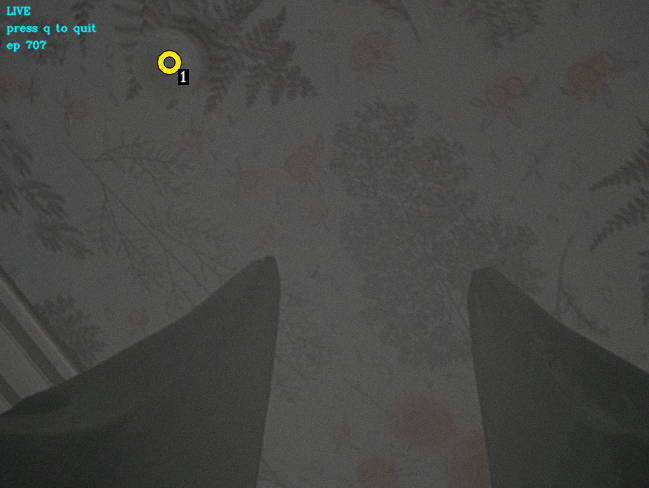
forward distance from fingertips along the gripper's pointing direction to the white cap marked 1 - 16 centimetres.
